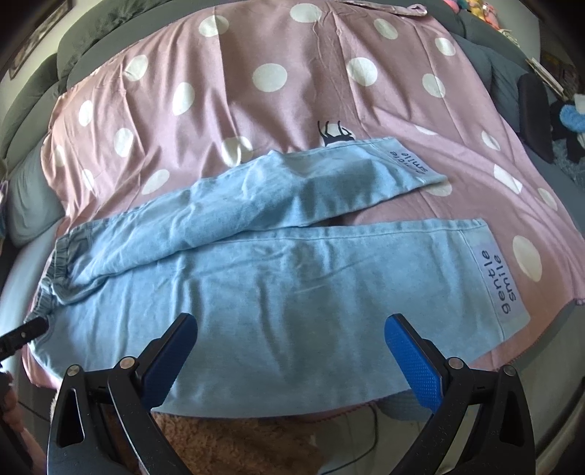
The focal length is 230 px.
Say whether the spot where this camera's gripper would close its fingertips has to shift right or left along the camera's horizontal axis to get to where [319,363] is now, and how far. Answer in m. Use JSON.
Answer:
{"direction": "right", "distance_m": 0.021}

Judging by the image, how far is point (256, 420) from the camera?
0.134 meters

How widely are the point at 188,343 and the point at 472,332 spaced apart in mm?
232

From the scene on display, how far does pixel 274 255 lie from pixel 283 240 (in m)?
0.020

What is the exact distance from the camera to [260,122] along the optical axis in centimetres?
35.2

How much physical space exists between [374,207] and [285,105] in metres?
0.264

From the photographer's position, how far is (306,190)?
0.755 ft

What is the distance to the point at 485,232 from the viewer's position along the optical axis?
0.653ft

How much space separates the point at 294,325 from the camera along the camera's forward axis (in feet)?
0.605

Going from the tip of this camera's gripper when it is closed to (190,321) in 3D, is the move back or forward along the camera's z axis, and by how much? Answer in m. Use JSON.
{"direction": "back", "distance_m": 0.029}

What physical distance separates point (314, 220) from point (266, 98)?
0.948 feet

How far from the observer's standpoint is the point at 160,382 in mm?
65

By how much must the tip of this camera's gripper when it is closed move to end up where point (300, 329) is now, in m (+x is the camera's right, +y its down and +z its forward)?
(0.006, 0.030, 0.053)

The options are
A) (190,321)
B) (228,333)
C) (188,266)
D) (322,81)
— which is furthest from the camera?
(322,81)

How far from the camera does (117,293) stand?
0.223 metres

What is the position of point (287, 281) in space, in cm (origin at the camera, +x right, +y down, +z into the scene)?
(-0.4, 2.9, 21.0)

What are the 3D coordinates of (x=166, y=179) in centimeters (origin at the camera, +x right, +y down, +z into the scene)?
(-24.9, -14.1, 38.0)

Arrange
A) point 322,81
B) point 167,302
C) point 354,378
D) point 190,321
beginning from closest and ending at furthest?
point 190,321 → point 354,378 → point 167,302 → point 322,81

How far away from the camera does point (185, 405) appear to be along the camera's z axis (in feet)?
0.437

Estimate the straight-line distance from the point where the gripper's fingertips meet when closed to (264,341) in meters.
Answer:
0.067

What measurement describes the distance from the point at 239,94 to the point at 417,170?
1.109 feet

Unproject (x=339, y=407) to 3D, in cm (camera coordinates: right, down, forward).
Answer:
(3.7, 12.2, 14.2)

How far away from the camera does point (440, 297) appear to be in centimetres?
17.8

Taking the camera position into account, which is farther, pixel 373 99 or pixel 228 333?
pixel 373 99

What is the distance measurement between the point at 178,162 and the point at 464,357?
534 millimetres

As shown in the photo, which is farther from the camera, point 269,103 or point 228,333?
point 269,103

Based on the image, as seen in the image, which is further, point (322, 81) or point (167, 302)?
point (322, 81)
